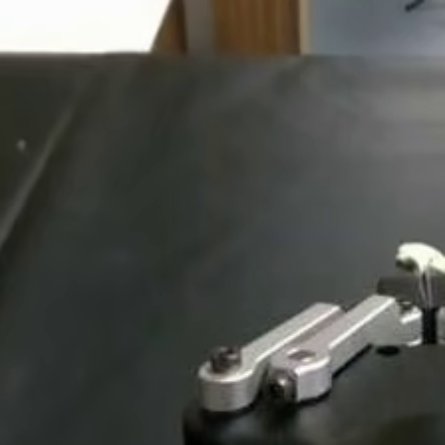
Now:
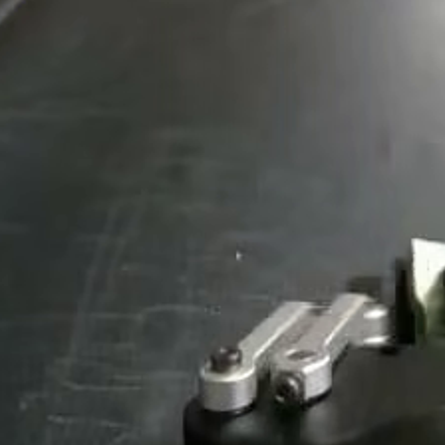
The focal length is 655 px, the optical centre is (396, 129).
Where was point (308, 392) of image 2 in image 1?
moved
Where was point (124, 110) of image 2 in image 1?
out of view
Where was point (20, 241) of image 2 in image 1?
out of view
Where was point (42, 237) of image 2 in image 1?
out of view
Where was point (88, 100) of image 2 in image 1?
out of view
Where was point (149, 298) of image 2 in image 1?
out of view
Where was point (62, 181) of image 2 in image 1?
out of view
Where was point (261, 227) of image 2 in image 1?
out of view
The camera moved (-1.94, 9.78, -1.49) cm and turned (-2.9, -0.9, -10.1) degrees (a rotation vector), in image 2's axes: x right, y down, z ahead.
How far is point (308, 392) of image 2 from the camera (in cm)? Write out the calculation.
Same point in image 1: it moved, so can't triangulate
Depth: about 15.1 cm
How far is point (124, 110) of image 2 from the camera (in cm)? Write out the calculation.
Same point in image 1: out of view, so can't triangulate
Depth: about 27.1 cm
